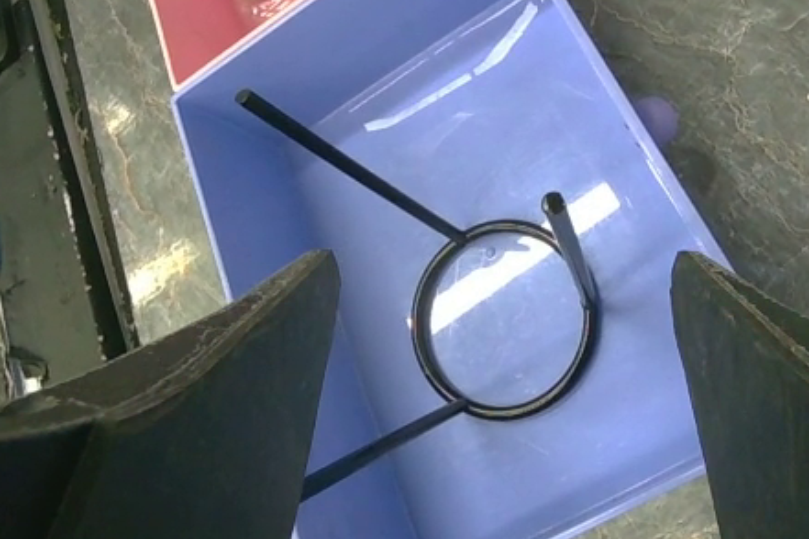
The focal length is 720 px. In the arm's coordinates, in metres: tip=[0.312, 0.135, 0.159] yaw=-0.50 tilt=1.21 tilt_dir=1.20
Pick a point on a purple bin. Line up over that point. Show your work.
Purple bin: pixel (444, 63)
Where the gripper would land: (635, 339)
Error right in the picture ≈ -0.084 m
Error up in the picture ≈ 0.134 m
Picture right, in the arm's axes = (cos(yaw), sin(yaw)) = (cos(-0.50), sin(-0.50)) = (0.878, -0.479)
Picture up, in the arm's axes = (-sin(yaw), cos(yaw)) = (0.479, 0.878)
Move = error right · picture right + error up · picture up = -0.084 · (0.878, -0.479) + 0.134 · (0.479, 0.878) = (-0.010, 0.158) m
New position = tip + move = (0.312, 0.135) + (-0.010, 0.158) = (0.302, 0.293) m
Length of the move = √((-0.010)² + 0.158²) = 0.158 m
Lined up already (within 0.02 m)? 0.158 ≥ 0.02, so no
